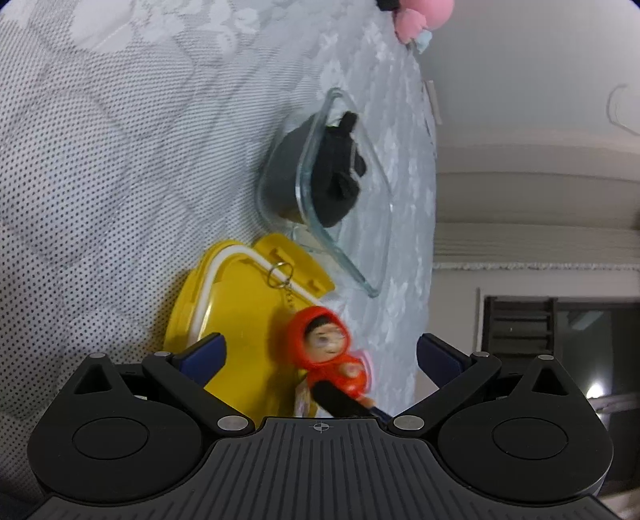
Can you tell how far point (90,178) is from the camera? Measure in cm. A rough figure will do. 11 cm.
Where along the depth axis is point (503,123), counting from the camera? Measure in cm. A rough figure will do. 121 cm.
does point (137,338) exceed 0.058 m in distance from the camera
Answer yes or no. Yes.
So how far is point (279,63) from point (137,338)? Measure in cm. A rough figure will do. 26 cm.
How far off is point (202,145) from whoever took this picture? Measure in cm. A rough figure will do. 17 cm.
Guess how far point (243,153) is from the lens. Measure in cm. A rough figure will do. 21 cm.
